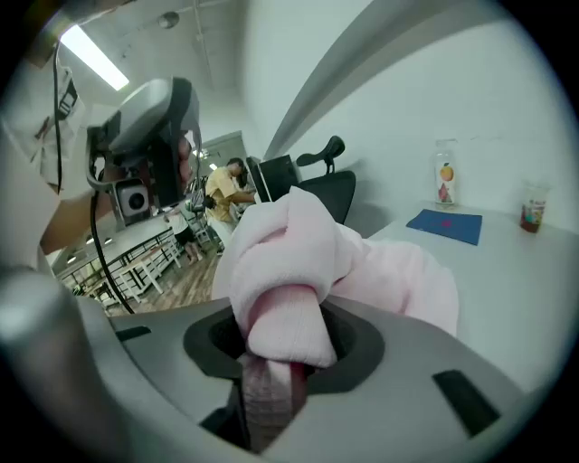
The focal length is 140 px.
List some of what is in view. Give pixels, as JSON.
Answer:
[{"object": "pink garment", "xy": [298, 254]}]

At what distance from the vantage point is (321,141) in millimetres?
902

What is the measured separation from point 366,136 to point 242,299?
2.714ft

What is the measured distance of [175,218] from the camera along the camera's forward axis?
251.1cm

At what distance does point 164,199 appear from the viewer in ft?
0.381

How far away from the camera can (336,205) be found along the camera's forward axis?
648mm

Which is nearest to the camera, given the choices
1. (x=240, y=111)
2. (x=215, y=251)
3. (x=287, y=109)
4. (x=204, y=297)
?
(x=287, y=109)

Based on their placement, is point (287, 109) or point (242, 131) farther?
point (242, 131)

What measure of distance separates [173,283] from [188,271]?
41.6 cm

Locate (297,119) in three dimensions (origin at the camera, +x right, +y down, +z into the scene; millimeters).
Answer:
(78, -940, 1007)

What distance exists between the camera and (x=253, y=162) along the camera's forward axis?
104.9 centimetres

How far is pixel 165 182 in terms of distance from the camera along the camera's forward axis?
101 mm

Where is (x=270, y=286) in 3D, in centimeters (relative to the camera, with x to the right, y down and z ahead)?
(-1.0, 3.1, 6.9)

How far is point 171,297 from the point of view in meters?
1.752

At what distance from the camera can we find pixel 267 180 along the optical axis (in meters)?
1.366

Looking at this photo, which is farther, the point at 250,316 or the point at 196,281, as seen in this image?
the point at 196,281

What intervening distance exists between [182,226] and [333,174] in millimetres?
3281

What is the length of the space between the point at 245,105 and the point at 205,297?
9.703ft
